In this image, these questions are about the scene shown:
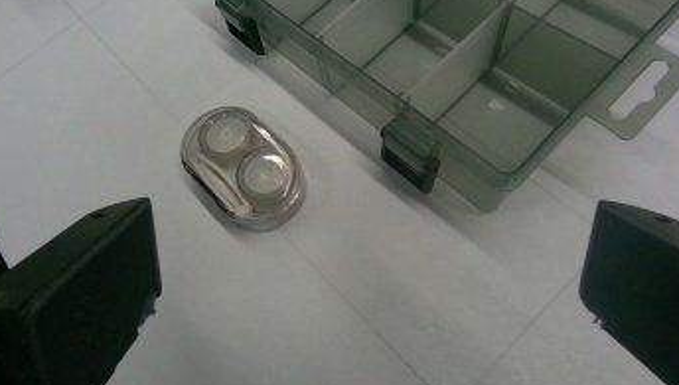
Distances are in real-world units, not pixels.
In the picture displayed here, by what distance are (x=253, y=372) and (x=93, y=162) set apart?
0.454 feet

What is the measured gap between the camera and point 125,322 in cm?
7.6

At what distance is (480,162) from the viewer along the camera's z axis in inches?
5.87

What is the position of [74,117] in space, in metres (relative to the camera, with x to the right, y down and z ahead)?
(-0.149, -0.042, 0.235)

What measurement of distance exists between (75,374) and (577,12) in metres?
0.248

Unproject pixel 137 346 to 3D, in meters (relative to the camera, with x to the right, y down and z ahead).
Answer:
(-0.086, 0.065, 0.179)

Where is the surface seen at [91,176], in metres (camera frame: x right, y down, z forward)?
(-0.128, -0.008, 0.217)

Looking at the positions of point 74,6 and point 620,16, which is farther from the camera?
point 74,6

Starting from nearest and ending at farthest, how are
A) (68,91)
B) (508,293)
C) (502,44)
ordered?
(508,293)
(502,44)
(68,91)

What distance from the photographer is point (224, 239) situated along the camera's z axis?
0.194 meters

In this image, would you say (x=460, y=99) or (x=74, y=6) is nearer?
(x=460, y=99)

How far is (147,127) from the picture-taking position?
22.6 centimetres

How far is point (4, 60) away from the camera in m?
0.262

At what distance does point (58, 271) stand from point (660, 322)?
9.8 centimetres

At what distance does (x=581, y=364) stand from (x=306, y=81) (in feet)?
0.564

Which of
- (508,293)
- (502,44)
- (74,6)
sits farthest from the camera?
(74,6)

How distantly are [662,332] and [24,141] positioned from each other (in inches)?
11.23

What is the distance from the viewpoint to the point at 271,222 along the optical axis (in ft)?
0.613

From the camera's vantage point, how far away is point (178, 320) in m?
0.181

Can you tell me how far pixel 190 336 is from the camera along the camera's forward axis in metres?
0.178

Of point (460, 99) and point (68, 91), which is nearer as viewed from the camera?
point (460, 99)

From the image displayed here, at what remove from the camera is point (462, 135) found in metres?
0.198

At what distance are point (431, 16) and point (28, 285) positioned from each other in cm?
20.8
